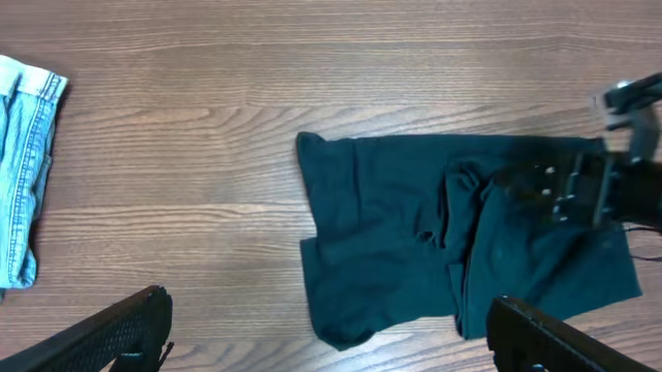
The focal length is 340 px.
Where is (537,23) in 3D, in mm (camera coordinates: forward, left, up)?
(473, -292, 233)

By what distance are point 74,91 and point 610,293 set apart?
2.355 feet

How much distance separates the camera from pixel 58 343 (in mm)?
61

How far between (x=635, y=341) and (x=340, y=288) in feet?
1.209

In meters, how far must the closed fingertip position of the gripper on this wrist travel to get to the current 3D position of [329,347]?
0.330

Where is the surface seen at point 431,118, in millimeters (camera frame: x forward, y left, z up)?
(441, -131, 90)

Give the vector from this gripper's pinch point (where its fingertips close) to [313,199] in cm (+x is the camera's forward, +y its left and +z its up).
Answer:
(31.3, 2.1, 1.8)

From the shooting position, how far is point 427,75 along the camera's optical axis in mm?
450

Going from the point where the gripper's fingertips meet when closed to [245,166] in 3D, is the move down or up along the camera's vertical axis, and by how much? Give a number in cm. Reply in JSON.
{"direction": "up", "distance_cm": 5.8}

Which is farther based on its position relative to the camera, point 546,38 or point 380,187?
point 546,38

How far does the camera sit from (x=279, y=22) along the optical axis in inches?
17.75

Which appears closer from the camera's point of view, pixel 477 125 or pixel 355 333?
pixel 355 333

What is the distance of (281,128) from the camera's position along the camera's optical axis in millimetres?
427

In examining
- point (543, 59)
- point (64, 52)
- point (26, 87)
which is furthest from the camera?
point (543, 59)

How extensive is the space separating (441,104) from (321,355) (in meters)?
0.347

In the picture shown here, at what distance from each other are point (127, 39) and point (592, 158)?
54.2 centimetres

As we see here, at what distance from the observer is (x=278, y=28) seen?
449 millimetres

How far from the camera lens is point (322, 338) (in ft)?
1.239

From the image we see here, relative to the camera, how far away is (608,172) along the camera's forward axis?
281 mm

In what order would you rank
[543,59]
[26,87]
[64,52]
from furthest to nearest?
1. [543,59]
2. [64,52]
3. [26,87]

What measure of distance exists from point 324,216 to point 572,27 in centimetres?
44.6

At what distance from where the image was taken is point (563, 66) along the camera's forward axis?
464mm

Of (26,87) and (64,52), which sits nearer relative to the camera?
(26,87)

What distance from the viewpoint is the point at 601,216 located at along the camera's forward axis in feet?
0.943

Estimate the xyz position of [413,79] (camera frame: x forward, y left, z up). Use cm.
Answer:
(44.9, -10.8, 14.4)

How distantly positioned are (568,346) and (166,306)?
98mm

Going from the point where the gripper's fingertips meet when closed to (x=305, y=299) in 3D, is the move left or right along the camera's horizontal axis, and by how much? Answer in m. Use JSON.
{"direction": "left", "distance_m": 0.030}
